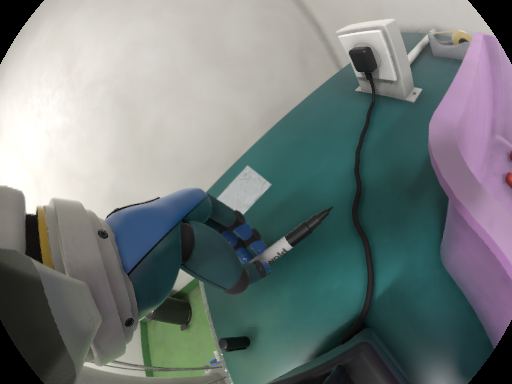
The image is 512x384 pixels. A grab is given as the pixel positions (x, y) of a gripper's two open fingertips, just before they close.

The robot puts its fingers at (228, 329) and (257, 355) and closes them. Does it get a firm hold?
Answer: Yes

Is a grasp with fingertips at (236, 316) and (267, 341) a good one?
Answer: No

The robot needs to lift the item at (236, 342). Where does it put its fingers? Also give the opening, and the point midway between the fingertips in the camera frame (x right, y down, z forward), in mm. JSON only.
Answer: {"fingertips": [[238, 328], [244, 358]], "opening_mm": 38, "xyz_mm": [-16, 166, 137]}

